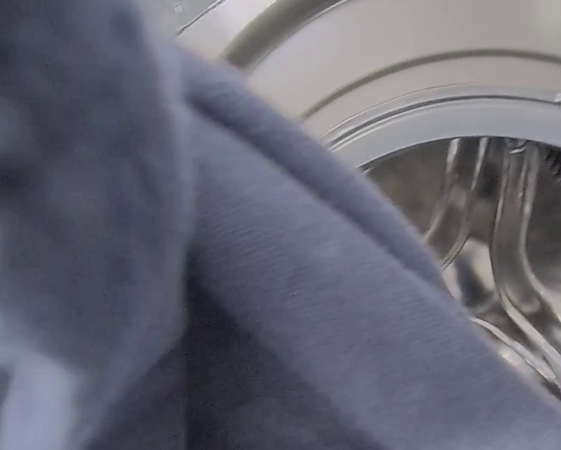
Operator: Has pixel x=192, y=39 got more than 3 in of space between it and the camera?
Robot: yes
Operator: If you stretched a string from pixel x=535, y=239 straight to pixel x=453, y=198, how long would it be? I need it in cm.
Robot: I get 11.8 cm.
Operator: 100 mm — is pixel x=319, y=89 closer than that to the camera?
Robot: no
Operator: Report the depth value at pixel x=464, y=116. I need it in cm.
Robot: Pixel x=464, y=116 sits about 14.5 cm away.
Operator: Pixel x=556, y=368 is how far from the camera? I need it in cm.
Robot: 36.2 cm, roughly.
